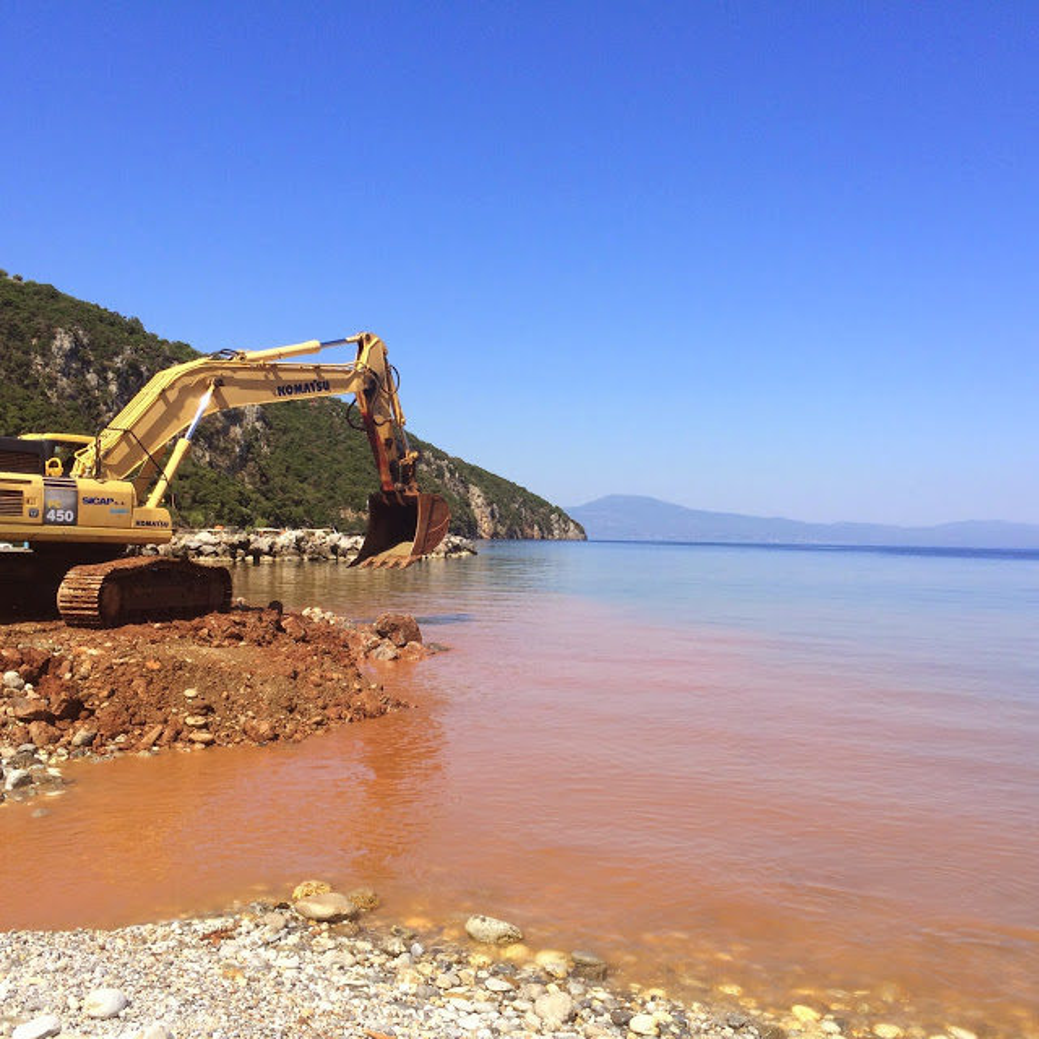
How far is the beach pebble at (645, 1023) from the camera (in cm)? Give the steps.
Endpoints: (628, 1025), (658, 1025)
Actual size ≈ 14.8 cm
Size in pixels = 658 - 628 = 30 px
Focal length ≈ 890 px
Depth = focal length × actual size / size in pixels = 890 × 14.8 / 30 = 439.1 cm
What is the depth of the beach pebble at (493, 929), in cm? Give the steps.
Endpoints: (464, 926), (523, 937)
Actual size ≈ 35.7 cm
Size in pixels = √((523 - 464)² + (937 - 926)²) = 60 px
Depth = focal length × actual size / size in pixels = 890 × 35.7 / 60 = 529.6 cm
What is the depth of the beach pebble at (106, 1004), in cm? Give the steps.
Endpoints: (82, 1004), (130, 1004)
Actual size ≈ 21.9 cm
Size in pixels = 130 - 82 = 48 px
Depth = focal length × actual size / size in pixels = 890 × 21.9 / 48 = 406.1 cm
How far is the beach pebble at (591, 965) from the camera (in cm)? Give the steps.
Endpoints: (570, 961), (607, 969)
Actual size ≈ 21.7 cm
Size in pixels = √((607 - 570)² + (969 - 961)²) = 38 px
Depth = focal length × actual size / size in pixels = 890 × 21.7 / 38 = 508.2 cm
